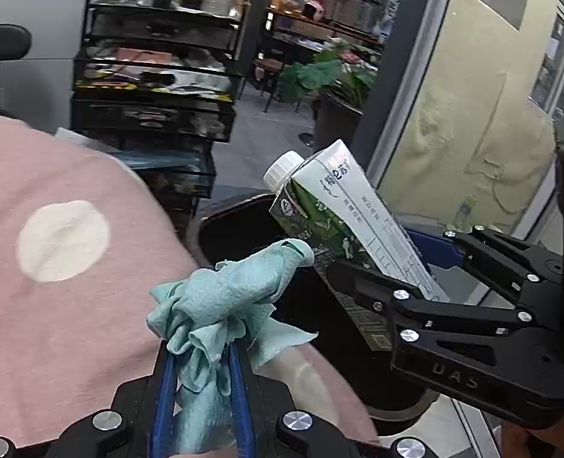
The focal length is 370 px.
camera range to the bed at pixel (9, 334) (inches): 6.6
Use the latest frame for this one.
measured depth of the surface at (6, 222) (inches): 8.2
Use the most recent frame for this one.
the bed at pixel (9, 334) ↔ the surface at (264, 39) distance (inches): 164.9
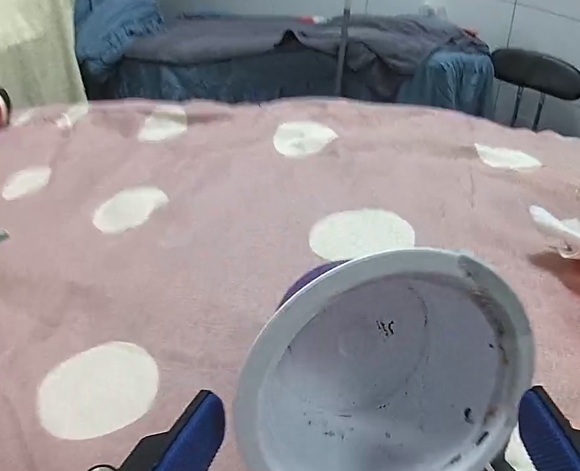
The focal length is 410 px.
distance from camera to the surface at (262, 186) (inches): 13.5
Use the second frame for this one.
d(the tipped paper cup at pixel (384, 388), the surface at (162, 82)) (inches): 55.0
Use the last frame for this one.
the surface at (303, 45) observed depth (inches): 35.4
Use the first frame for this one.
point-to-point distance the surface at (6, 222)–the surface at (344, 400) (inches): 10.6
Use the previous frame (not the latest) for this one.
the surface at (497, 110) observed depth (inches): 68.2
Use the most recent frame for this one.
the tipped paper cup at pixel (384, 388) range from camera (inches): 6.1
